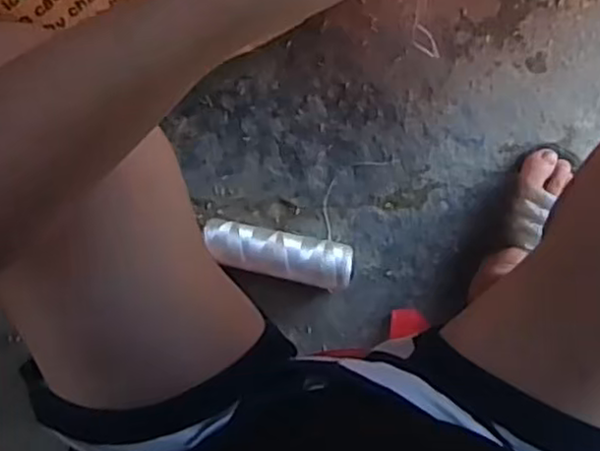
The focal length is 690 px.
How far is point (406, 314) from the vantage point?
725 mm

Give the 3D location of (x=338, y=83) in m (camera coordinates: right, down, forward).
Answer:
(0.041, -0.149, 0.725)

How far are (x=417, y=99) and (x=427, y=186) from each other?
91 millimetres

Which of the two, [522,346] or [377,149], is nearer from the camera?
[522,346]

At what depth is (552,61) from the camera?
714 millimetres

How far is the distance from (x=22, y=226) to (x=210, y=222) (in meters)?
0.424

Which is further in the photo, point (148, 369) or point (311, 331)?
point (311, 331)

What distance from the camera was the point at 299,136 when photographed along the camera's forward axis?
73.3 centimetres

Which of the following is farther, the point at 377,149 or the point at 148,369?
the point at 377,149

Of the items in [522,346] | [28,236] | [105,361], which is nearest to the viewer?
[28,236]

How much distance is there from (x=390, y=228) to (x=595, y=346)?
14.05 inches

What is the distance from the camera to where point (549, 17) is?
0.710 metres

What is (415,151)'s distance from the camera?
72.4cm

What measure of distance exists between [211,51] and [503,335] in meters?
0.300

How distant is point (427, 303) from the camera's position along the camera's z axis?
0.735 meters

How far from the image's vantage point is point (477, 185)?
2.374 ft

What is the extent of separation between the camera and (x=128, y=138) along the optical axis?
10.72 inches

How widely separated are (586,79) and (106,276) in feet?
1.830

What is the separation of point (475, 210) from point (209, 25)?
540 millimetres

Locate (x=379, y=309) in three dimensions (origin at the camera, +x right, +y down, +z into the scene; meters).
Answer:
(0.085, 0.091, 0.741)

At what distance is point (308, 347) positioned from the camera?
2.453ft

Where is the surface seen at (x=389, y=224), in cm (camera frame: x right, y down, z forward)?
(9.5, -0.1, 73.2)

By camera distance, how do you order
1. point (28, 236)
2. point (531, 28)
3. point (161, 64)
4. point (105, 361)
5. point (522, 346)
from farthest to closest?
point (531, 28) > point (522, 346) > point (105, 361) > point (28, 236) > point (161, 64)
